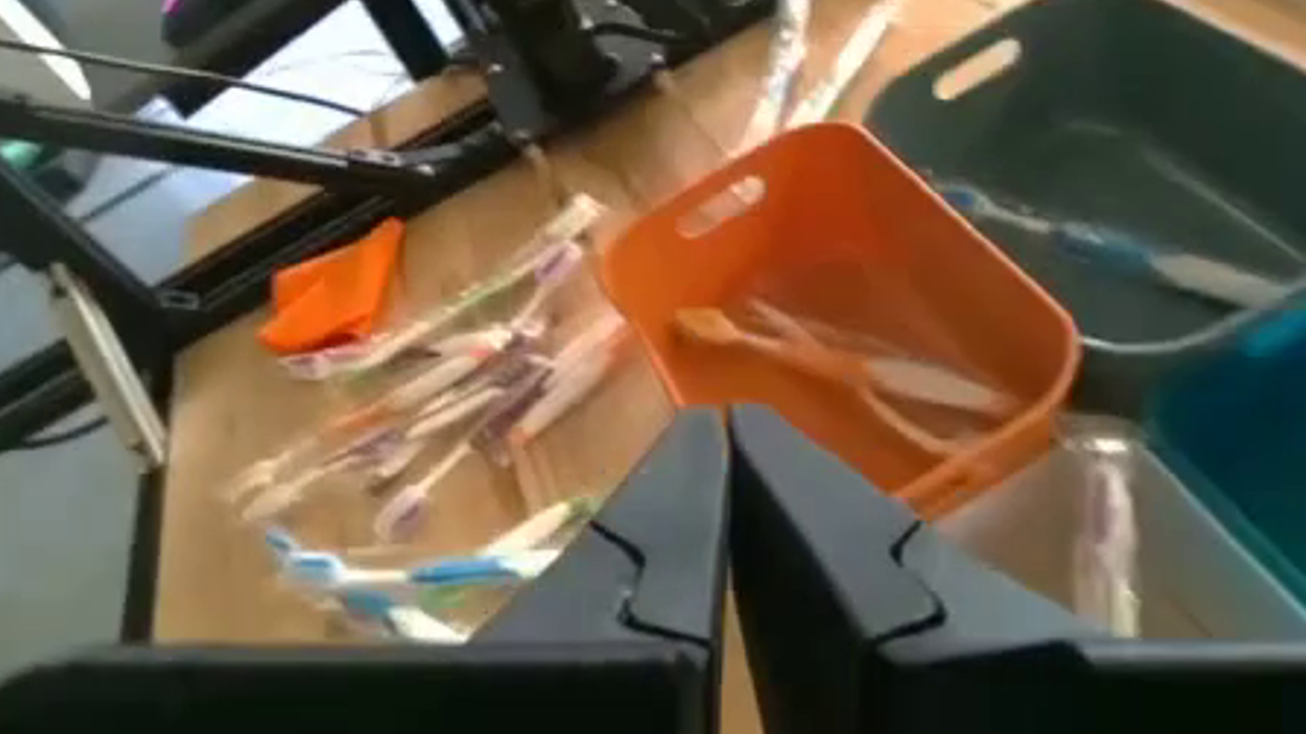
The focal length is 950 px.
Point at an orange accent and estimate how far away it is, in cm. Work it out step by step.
Position in the image: (331, 288)
Endpoints: (258, 334), (395, 269)
Span in pixels = √((395 - 258)² + (334 - 269)²) = 152 px
Actual span ≈ 10.4 cm
Depth = focal length · actual span / span in pixels = 950 · 10.4 / 152 = 65.0 cm
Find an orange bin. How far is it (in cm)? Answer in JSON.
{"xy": [807, 229], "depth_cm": 49.4}
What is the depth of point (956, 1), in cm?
61.6
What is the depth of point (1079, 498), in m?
0.310
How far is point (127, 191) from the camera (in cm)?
275.0
